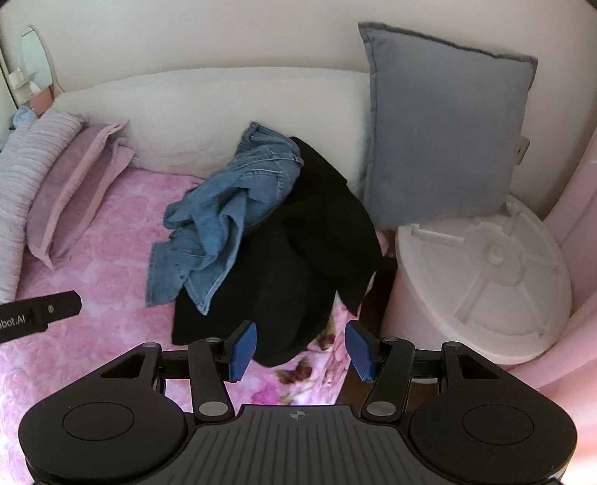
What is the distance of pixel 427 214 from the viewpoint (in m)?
0.581

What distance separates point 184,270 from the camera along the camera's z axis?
20.65 inches

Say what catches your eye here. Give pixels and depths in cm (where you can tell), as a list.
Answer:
- pink curtain [581, 223]
- white round lidded bin [489, 276]: 51.9 cm
- grey cushion [443, 135]: 47.4 cm

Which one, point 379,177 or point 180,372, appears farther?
point 379,177

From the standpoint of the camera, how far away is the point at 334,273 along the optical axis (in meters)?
0.507

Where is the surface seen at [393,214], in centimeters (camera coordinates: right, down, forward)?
(20.6, -6.2, 59.4)

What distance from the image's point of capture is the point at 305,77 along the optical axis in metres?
0.549

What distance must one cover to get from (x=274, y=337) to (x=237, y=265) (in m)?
0.141

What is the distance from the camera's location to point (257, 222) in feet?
1.561

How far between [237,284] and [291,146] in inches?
11.20

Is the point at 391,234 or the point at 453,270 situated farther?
the point at 391,234

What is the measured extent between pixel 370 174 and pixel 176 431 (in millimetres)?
583

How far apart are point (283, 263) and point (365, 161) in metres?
0.297

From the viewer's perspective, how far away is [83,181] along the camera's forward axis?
656mm

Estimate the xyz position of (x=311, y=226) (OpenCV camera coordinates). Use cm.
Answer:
(2.3, -2.8, 49.4)

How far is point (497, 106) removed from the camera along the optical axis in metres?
0.427

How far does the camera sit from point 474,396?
53 millimetres

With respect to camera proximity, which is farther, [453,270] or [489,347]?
[453,270]
